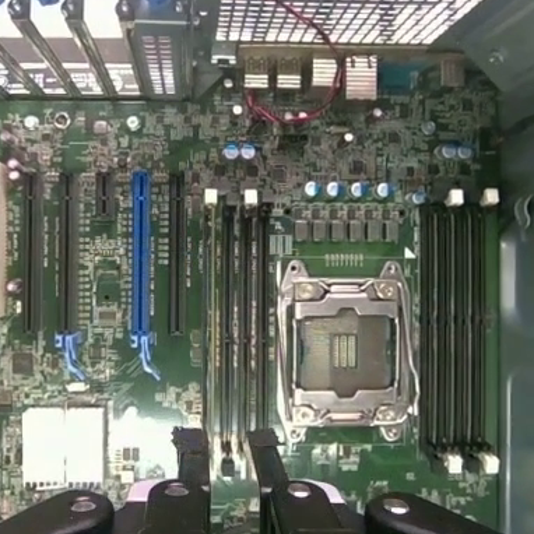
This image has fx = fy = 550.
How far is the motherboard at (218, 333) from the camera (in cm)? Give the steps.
Physical size ≈ 25.6 cm
Edges: (215, 89), (222, 527)
Apparent size = √((222 - 215)² + (527 - 89)²) = 438 px
Distance = focal length · physical size / apparent size = 550 · 25.6 / 438 = 32.1 cm
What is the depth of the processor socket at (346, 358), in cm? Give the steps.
Physical size ≈ 8.4 cm
Edges: (343, 278), (349, 423)
Apparent size = √((349 - 343)² + (423 - 278)²) = 145 px
Distance = focal length · physical size / apparent size = 550 · 8.4 / 145 = 31.9 cm
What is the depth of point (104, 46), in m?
0.24
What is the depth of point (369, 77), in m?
0.30
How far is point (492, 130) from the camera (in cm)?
32.7
